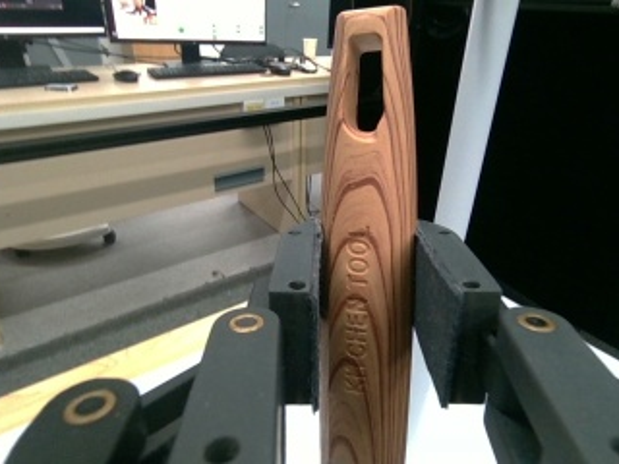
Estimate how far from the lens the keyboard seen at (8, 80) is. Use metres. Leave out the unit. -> 1.3
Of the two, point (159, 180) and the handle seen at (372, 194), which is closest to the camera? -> handle seen at (372, 194)
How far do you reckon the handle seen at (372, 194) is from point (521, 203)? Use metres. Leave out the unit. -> 1.3
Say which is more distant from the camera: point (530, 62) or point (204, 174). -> point (204, 174)
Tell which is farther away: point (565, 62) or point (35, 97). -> point (35, 97)
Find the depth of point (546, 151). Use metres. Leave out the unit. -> 1.1
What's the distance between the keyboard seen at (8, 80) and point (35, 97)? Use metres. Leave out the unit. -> 0.2
